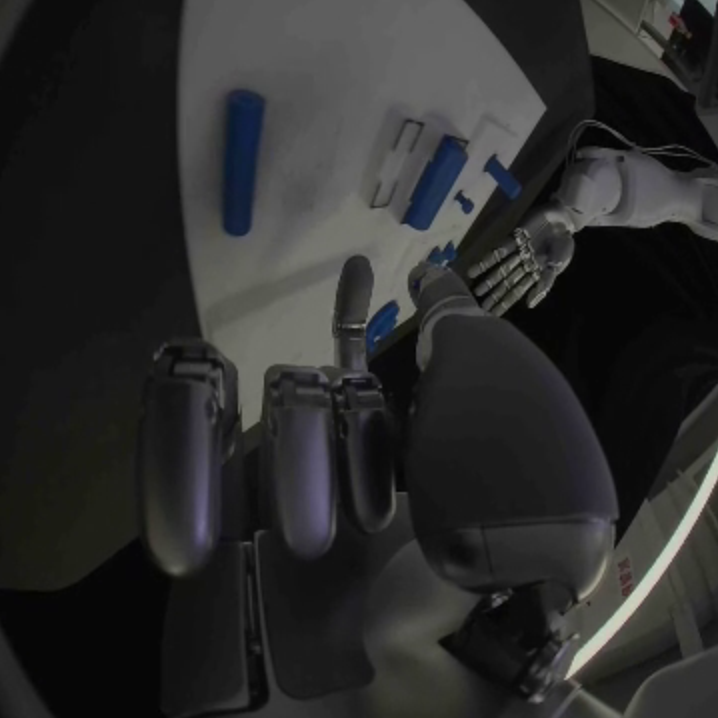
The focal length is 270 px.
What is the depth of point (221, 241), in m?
0.113
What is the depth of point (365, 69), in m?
0.101
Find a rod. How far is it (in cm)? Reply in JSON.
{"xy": [243, 159], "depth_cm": 8.1}
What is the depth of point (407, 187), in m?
0.178
